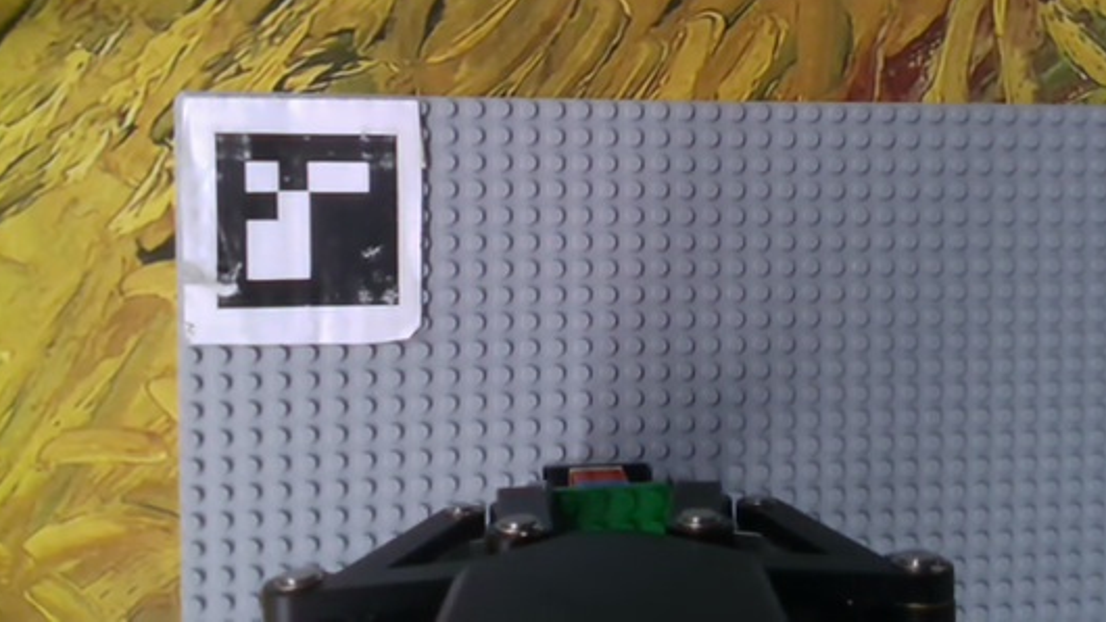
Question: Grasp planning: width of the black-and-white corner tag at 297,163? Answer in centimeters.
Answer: It's about 6.7 centimeters across.

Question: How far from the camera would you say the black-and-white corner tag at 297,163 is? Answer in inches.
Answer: About 10.7 inches.

